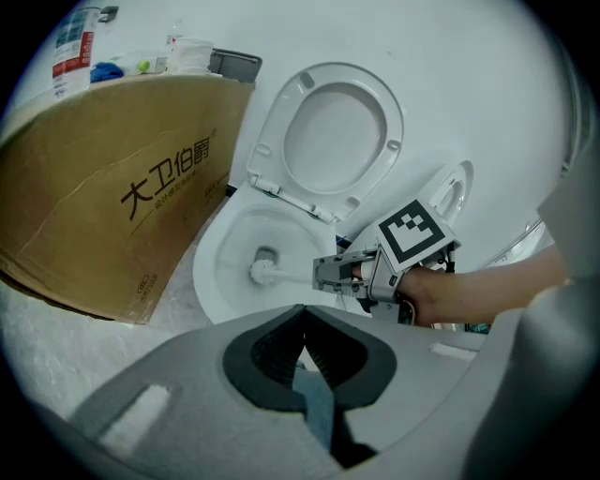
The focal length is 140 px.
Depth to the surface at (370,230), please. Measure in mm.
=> 786 mm.
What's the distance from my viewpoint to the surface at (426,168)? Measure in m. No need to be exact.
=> 0.56 m.
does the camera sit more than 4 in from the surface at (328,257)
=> Yes.
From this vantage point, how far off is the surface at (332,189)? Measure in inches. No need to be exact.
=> 16 in.
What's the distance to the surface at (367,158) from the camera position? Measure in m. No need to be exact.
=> 0.34 m.
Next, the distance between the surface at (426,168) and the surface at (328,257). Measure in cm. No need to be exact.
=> 80 cm.
